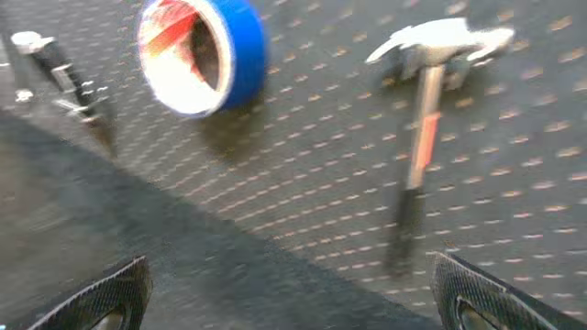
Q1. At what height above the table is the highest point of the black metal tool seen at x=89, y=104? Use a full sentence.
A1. Measured up from the table, the highest point of the black metal tool seen at x=89, y=104 is at 7 inches.

